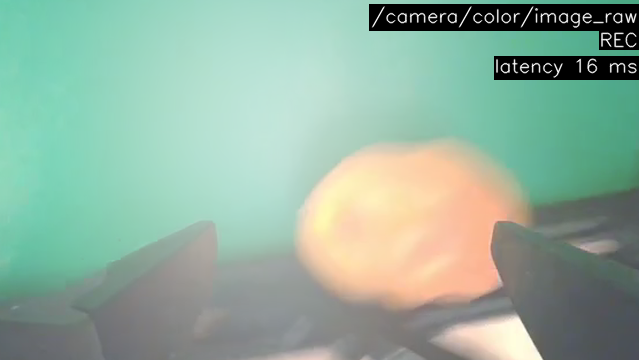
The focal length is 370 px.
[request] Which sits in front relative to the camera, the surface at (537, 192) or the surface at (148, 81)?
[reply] the surface at (148, 81)
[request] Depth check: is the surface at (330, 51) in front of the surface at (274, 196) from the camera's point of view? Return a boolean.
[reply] true
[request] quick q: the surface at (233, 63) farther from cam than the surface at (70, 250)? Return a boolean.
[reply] false
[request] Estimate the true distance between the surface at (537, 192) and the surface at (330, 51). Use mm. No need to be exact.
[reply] 156 millimetres
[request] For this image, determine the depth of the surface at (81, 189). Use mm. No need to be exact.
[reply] 165 millimetres
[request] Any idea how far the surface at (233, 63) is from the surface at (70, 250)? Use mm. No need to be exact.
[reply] 119 millimetres
